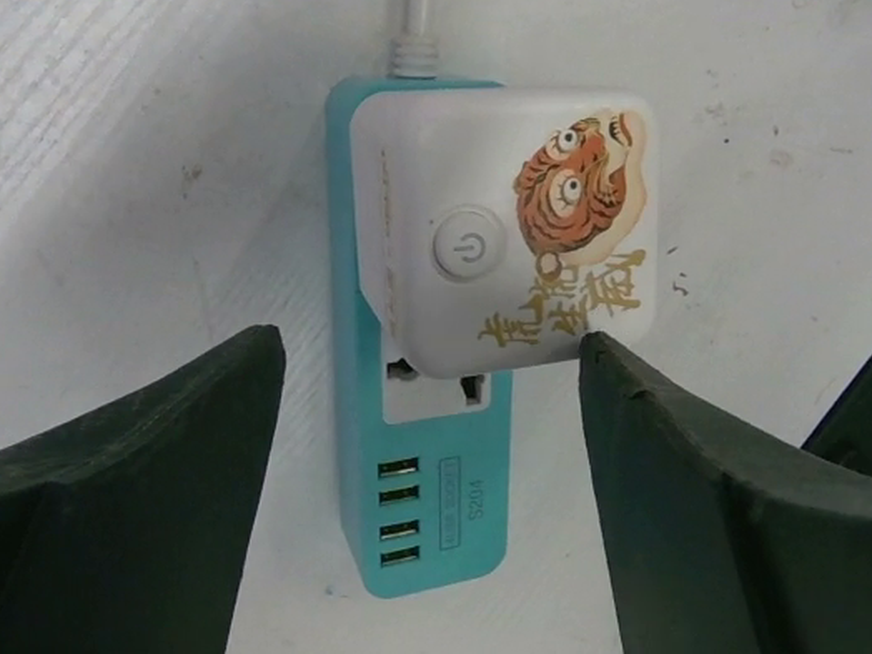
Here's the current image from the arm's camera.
the plug at pixel [503, 172]_width (cm):
6.2
the blue power strip camera depth (cm):
21.8
